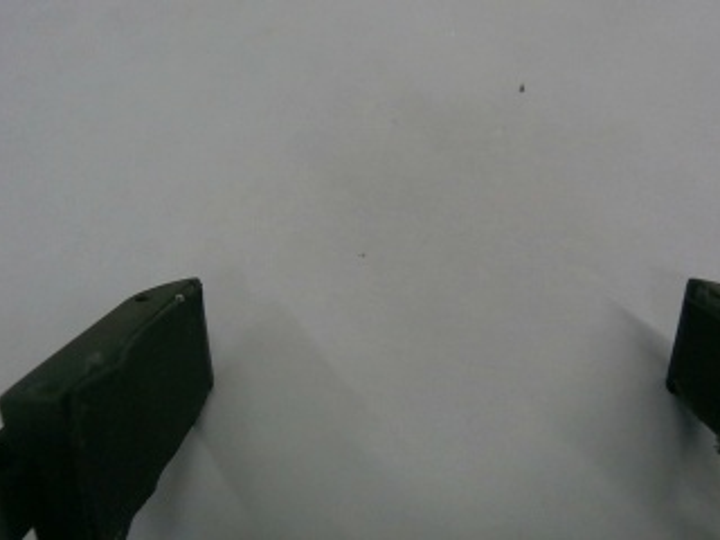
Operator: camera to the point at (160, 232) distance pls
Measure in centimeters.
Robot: It's about 11.7 cm away.
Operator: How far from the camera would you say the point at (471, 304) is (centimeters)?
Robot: 10.3 cm, roughly.
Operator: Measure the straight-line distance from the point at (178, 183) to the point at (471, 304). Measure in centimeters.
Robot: roughly 7.6 cm
